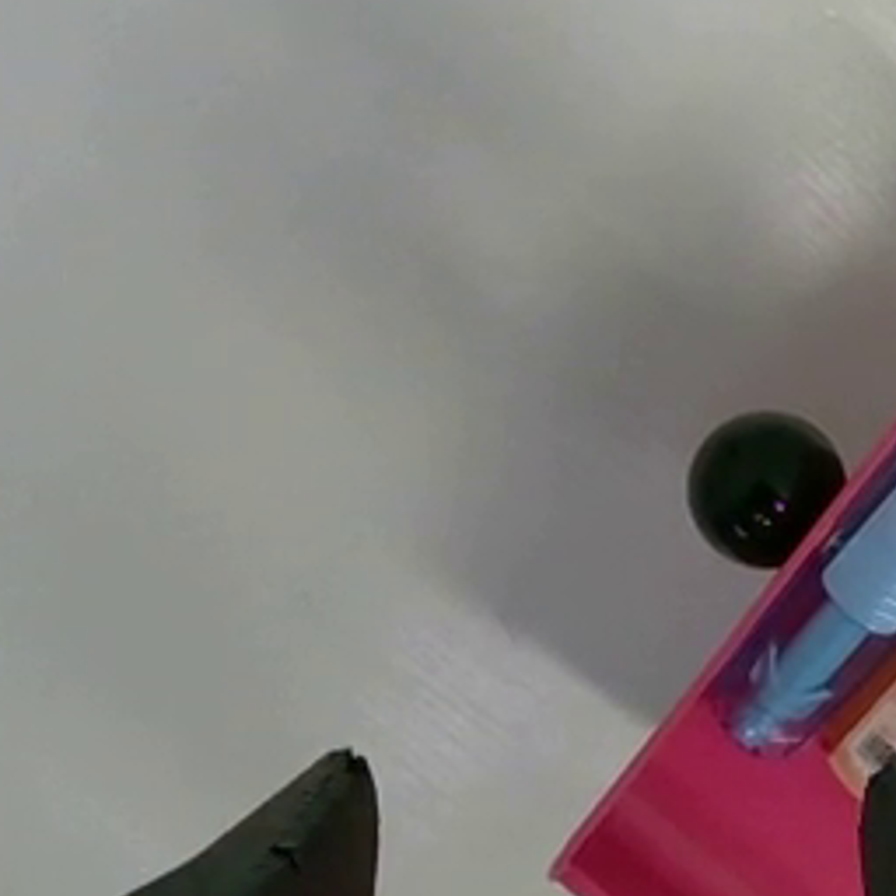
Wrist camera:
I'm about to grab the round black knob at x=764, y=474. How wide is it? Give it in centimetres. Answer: 2.6
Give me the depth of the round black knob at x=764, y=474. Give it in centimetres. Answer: 25.9
